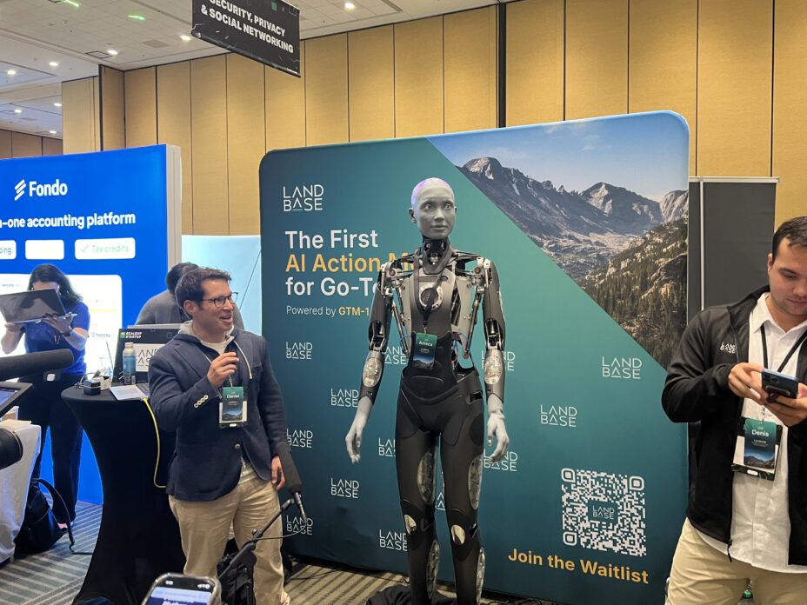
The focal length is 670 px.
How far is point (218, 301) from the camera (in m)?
2.626
